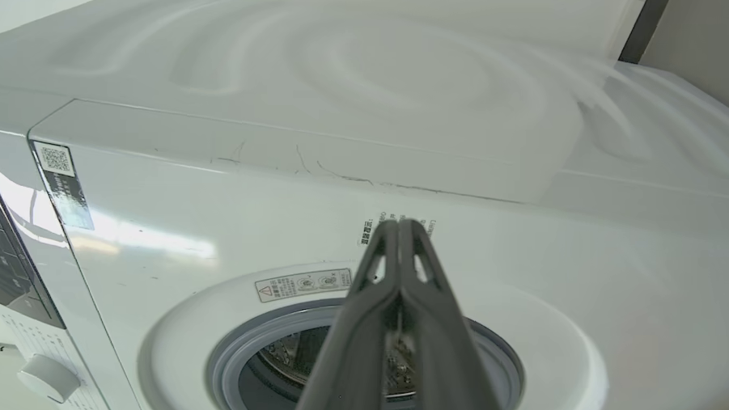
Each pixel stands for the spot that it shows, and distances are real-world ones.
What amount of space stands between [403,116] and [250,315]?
0.724 ft

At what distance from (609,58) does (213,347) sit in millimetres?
844

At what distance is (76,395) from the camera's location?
45.4 centimetres

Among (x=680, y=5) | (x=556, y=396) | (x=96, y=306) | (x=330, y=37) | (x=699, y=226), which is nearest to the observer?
(x=699, y=226)

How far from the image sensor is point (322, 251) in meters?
0.283

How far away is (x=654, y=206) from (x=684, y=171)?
0.319 feet

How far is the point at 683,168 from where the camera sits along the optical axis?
33.8 cm

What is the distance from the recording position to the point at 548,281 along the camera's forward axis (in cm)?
29.1

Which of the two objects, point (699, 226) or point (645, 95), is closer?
point (699, 226)

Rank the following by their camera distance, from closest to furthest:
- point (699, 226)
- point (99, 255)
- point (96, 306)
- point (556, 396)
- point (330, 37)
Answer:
point (699, 226) < point (99, 255) < point (96, 306) < point (556, 396) < point (330, 37)

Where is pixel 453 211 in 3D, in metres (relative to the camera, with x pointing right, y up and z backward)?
(0.058, -0.004, -0.257)

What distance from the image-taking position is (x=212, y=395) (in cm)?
45.6

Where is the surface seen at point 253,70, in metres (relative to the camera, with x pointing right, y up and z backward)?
(-0.097, 0.119, -0.363)

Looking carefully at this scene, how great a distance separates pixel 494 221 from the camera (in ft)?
0.852

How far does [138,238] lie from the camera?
28.9 cm

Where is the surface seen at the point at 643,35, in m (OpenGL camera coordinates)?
(0.537, 0.327, -0.724)

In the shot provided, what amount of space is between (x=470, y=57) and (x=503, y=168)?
0.296 m

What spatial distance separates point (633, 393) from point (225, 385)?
1.410 ft

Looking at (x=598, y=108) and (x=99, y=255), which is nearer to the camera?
(x=99, y=255)

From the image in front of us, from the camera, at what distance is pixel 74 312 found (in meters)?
0.351

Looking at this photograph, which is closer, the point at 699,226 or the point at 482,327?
the point at 699,226

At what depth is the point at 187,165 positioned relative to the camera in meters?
0.250
